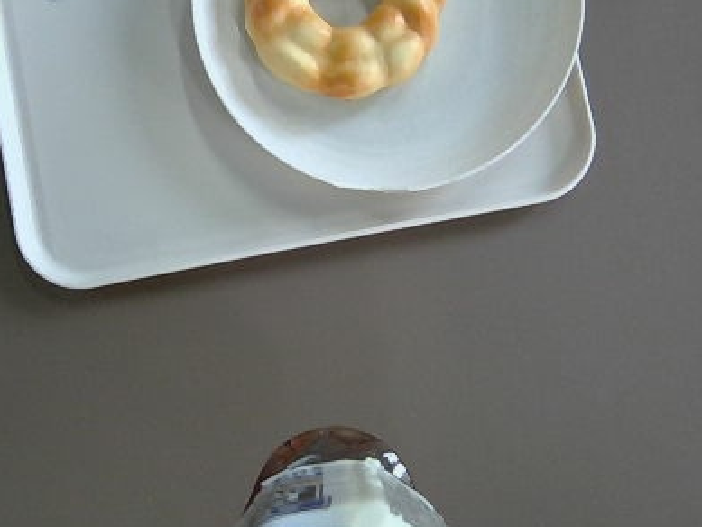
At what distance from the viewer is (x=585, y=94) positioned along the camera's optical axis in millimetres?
455

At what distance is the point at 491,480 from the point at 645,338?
0.110 m

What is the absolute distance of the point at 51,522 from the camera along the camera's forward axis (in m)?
0.422

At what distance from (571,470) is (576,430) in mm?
21

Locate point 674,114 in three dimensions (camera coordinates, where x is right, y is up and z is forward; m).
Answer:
(0.171, 0.079, 0.462)

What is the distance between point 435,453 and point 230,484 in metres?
0.108

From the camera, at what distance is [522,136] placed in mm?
438

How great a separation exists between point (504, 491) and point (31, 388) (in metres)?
0.253

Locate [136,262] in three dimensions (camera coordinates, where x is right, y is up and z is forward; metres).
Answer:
(-0.113, 0.001, 0.433)

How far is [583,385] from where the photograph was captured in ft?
1.471

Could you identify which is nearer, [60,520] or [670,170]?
[60,520]

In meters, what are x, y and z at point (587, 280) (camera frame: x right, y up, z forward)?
(0.124, -0.009, 0.452)

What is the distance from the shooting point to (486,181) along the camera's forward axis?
45.1 cm

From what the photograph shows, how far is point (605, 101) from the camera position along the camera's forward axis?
18.10 inches

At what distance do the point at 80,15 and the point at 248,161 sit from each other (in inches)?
4.80

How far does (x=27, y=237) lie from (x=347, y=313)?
173mm

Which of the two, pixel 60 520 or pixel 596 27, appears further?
pixel 596 27

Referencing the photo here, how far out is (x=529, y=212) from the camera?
0.453 meters

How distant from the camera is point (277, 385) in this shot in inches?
17.17

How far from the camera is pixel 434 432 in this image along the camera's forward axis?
440 mm
